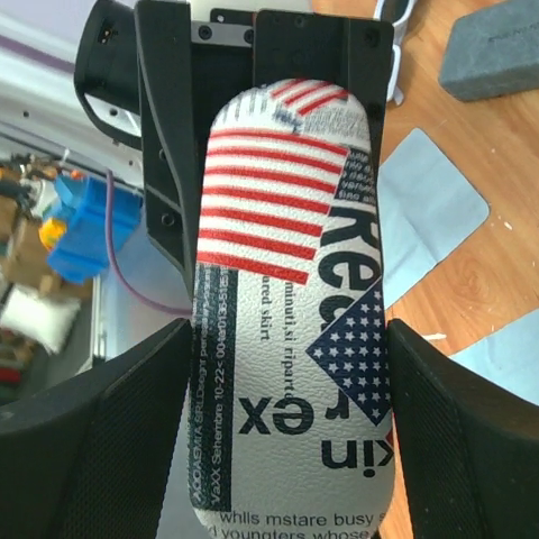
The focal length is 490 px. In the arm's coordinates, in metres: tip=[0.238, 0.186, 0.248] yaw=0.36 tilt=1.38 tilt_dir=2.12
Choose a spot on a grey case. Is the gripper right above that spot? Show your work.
Grey case: at (528, 44)
Where the gripper would land: (288, 330)
Gap right in the image ≈ 0.045 m
Gap up in the image ≈ 0.256 m
Image right, in the arm's axes = (cos(yaw), sin(yaw)) = (cos(0.36), sin(0.36)) = (0.936, 0.352)
Image up, in the arm's axes = (-sin(yaw), cos(yaw)) = (-0.352, 0.936)
Move = gap right · image right + gap up · image up = 0.045 · (0.936, 0.352) + 0.256 · (-0.352, 0.936) = (-0.048, 0.255) m
Target = tip + move = (0.238, 0.186) + (-0.048, 0.255) = (0.190, 0.441) m
Length of the move = √((-0.048)² + 0.255²) = 0.259 m
Lined up (within 0.02 m)? 0.259 ≥ 0.02, so no
